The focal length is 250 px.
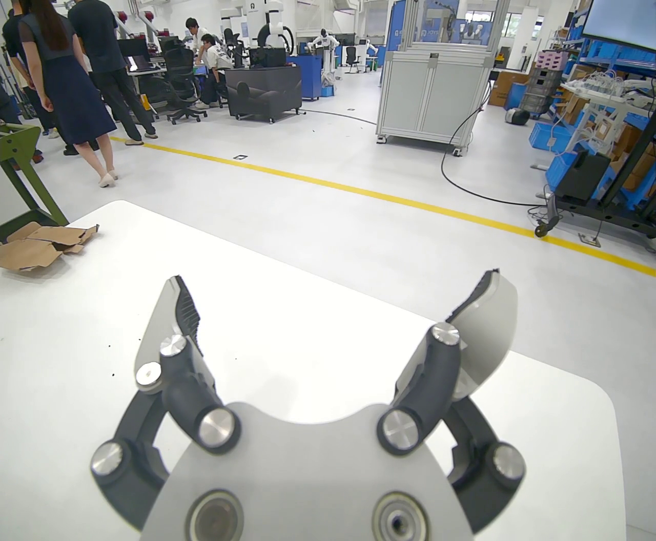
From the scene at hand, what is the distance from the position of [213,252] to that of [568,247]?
196.5cm

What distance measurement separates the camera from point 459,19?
2123 mm

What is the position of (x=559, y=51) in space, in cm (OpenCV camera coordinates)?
(382.8, -333.5, 336.2)

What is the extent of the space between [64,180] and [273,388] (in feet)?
10.012

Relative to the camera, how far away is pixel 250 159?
235.8 centimetres

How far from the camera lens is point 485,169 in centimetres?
225.6

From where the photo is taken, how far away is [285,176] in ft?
6.834

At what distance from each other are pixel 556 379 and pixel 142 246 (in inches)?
27.31

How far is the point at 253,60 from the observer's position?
2828 mm

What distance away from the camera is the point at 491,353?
0.235 ft

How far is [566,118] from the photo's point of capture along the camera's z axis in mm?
3258

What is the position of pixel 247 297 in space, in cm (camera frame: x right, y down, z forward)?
(-11.3, 5.8, 38.2)

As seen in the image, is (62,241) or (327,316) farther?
(62,241)

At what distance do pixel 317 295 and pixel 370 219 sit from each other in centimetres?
130.7

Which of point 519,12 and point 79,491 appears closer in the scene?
point 79,491

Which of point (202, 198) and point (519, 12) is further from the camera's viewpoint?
point (519, 12)

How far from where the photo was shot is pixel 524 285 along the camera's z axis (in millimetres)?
1173
